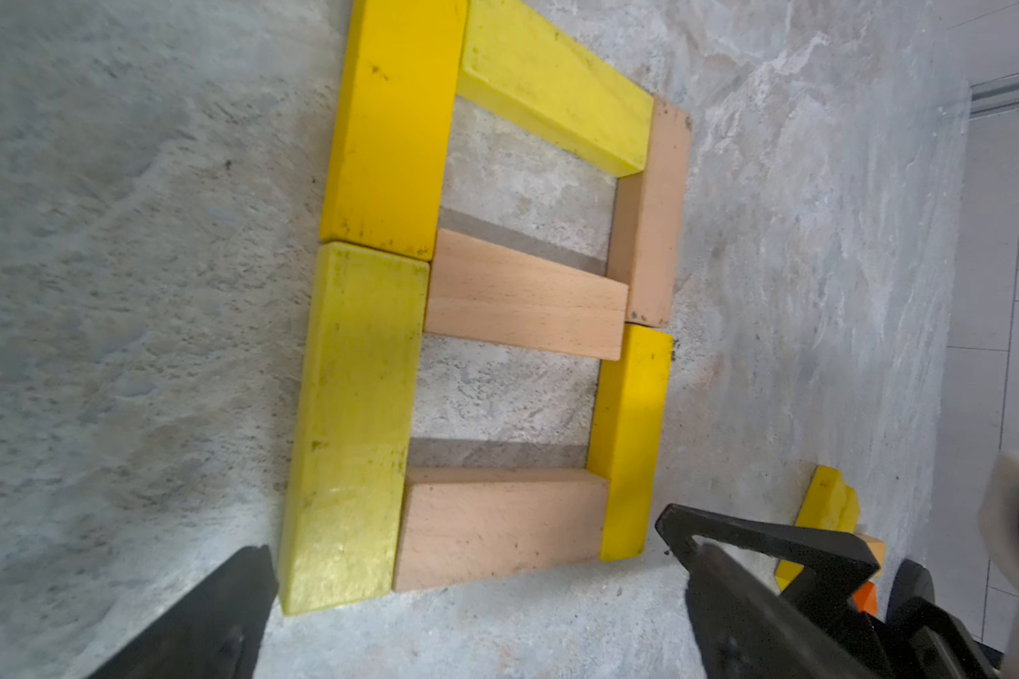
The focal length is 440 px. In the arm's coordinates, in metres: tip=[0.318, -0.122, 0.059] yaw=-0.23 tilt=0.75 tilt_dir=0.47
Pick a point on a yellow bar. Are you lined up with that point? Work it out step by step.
Yellow bar: at (360, 366)
Where the gripper would land if it went straight down: (408, 499)
Offset right in the picture: about -0.015 m
Offset up in the picture: about 0.037 m
Picture right, in the arm's axes = (cos(yaw), sin(yaw)) = (cos(-0.23), sin(-0.23)) = (0.974, -0.228)
Picture up, in the arm's axes = (-sin(yaw), cos(yaw)) = (0.228, 0.974)
Move = offset right * picture right + offset up * picture up = -0.015 * (0.974, -0.228) + 0.037 * (0.228, 0.974) = (-0.006, 0.039) m
Target = tip + move = (0.318, -0.122) + (-0.006, 0.039) = (0.312, -0.083) m
Distance to move = sqrt((-0.006)^2 + 0.039^2) = 0.039 m
Lined up (within 0.02 m)? 0.039 >= 0.02, so no
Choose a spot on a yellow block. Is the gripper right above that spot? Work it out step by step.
Yellow block: at (529, 75)
Where the gripper would land if it went straight down: (408, 499)
Offset right in the picture: about 0.041 m
Offset up in the picture: about 0.120 m
Picture right, in the arm's axes = (cos(yaw), sin(yaw)) = (cos(-0.23), sin(-0.23)) = (0.974, -0.228)
Picture up, in the arm's axes = (-sin(yaw), cos(yaw)) = (0.228, 0.974)
Move = offset right * picture right + offset up * picture up = 0.041 * (0.974, -0.228) + 0.120 * (0.228, 0.974) = (0.067, 0.108) m
Target = tip + move = (0.318, -0.122) + (0.067, 0.108) = (0.385, -0.014) m
Distance to move = sqrt(0.067^2 + 0.108^2) = 0.127 m
Lined up (within 0.02 m)? 0.127 >= 0.02, so no
